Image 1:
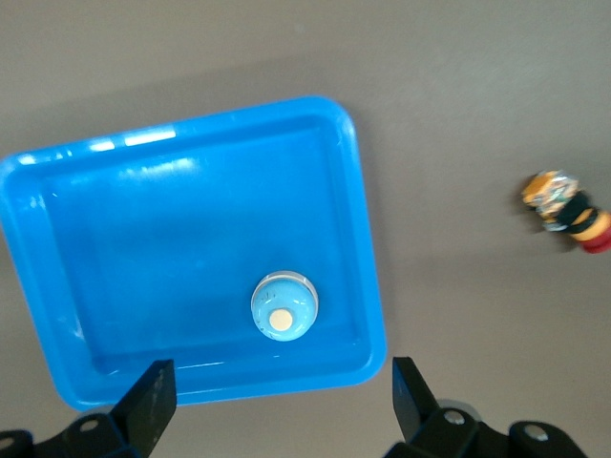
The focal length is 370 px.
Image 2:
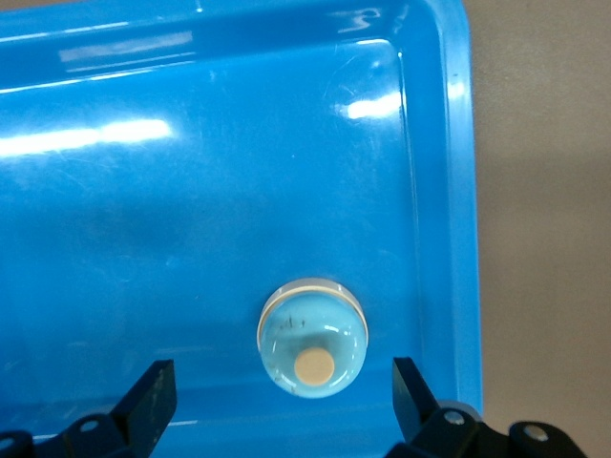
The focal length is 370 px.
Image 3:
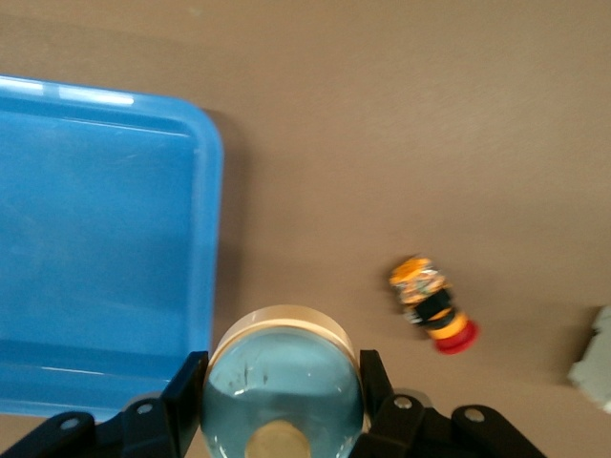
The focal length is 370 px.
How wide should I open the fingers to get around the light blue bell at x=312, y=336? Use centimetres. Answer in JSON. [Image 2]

{"answer_cm": 6.1}

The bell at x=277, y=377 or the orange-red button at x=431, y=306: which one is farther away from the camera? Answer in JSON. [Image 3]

{"answer": "orange-red button"}

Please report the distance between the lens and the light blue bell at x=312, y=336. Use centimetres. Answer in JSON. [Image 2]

{"answer_cm": 18.8}

